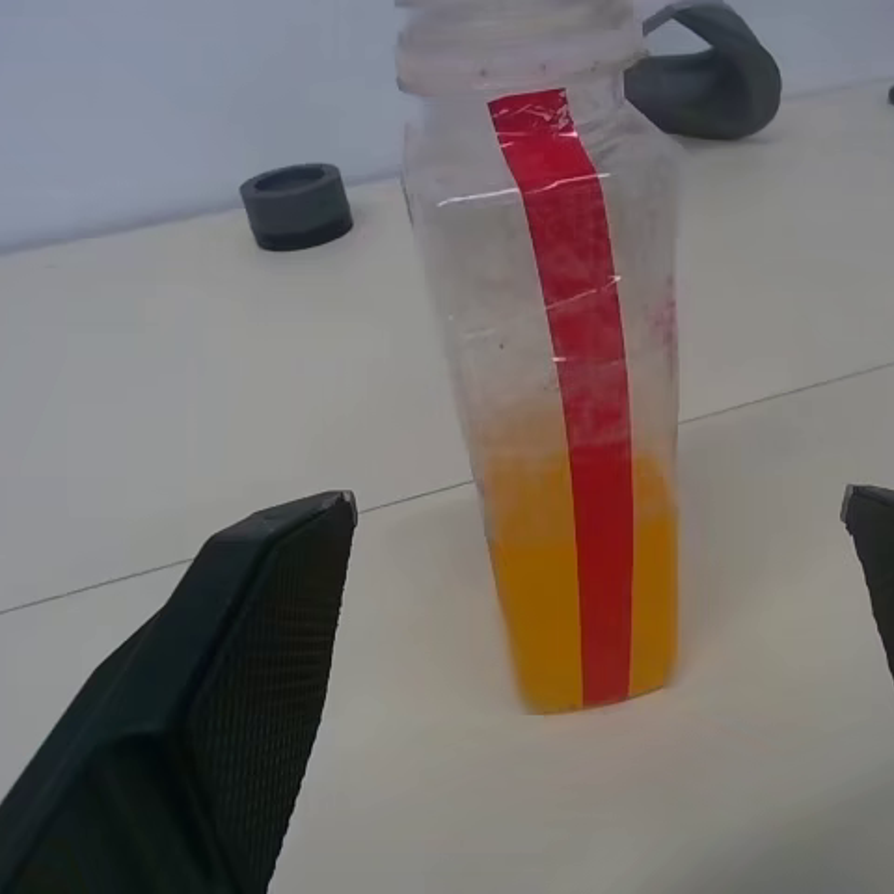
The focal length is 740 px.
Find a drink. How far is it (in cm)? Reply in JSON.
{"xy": [574, 593], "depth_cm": 15.8}
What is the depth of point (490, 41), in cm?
11.6
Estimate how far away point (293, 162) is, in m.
0.546
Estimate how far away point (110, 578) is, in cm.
24.0
